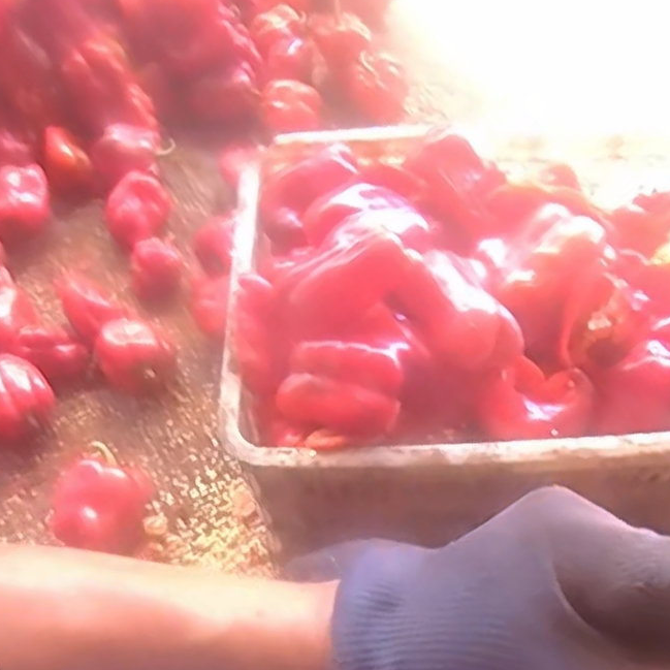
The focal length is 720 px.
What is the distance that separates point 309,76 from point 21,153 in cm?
51.2

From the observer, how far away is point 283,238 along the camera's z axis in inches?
26.98

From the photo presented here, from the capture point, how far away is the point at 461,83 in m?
1.183

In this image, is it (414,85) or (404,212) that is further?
(414,85)

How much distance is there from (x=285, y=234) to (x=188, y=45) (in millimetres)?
666

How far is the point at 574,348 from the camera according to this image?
0.573m

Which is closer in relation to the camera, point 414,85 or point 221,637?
point 221,637

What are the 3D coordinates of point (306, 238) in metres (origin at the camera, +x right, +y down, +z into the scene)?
(-0.026, -0.088, 0.661)

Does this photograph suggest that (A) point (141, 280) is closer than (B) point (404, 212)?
No

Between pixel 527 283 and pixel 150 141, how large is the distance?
734 mm

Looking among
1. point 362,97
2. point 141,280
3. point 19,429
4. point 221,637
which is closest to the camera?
point 221,637

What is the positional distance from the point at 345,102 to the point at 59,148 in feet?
1.547

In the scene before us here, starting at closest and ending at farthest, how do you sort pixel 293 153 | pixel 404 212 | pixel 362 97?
pixel 404 212
pixel 293 153
pixel 362 97

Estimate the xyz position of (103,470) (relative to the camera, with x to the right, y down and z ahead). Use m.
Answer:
(-0.242, 0.141, 0.756)

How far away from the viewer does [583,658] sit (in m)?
0.219

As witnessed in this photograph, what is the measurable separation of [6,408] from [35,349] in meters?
0.087

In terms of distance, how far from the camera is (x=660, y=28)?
1.760 meters

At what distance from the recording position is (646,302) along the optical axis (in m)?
0.586

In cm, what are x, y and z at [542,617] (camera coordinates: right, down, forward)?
(6.4, 8.7, 22.3)

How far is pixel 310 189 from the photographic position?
2.269 feet

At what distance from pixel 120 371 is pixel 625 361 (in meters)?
0.575

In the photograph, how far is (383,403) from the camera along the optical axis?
0.517 m

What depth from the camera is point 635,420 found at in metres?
0.544
